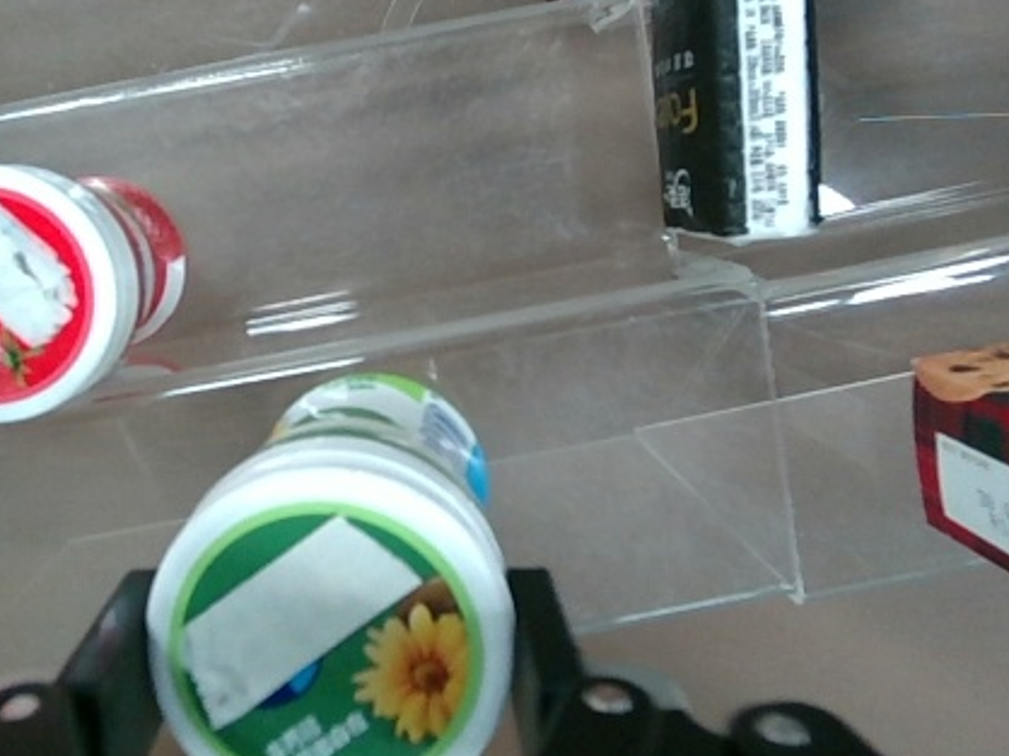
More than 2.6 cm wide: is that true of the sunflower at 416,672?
no

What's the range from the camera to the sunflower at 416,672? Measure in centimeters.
13.2 cm

